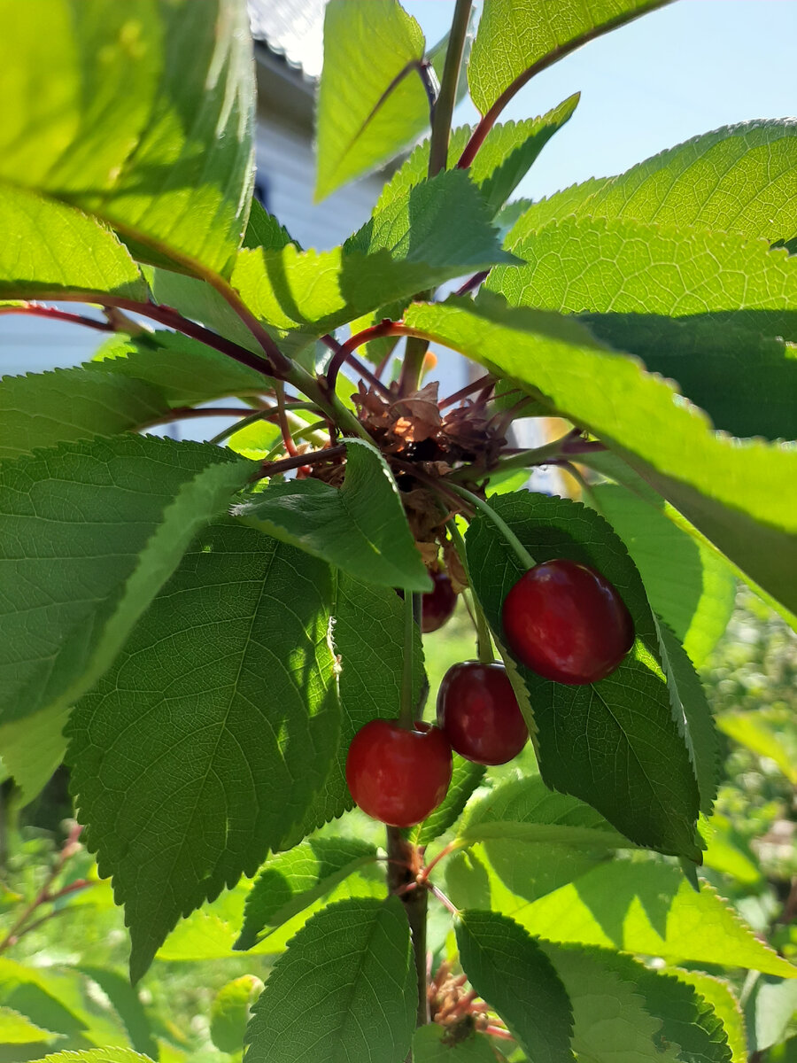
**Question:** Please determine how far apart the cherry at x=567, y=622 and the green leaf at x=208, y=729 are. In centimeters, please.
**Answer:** About 6.0 centimeters apart.

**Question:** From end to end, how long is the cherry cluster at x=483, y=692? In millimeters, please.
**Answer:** It measures roughly 60 millimeters.

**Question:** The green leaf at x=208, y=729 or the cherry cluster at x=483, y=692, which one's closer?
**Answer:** The green leaf is the nearer one.

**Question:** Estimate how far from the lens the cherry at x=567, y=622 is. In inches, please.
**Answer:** Close to 6.7 inches.

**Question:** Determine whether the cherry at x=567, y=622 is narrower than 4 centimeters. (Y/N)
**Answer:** Y

